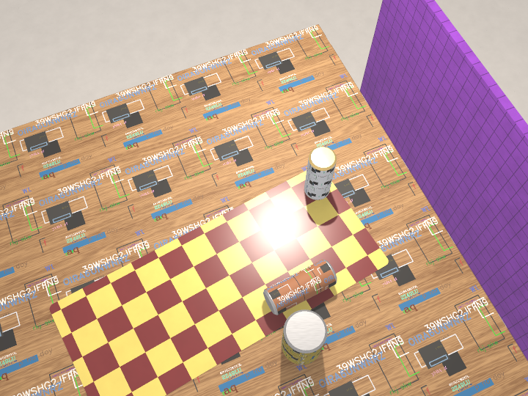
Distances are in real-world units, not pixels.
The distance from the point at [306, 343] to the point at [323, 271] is 16 cm.
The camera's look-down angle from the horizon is 64°.
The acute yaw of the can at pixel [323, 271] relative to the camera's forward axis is 61°.
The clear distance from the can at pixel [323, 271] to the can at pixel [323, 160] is 14 cm.
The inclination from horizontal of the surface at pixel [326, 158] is 0°.
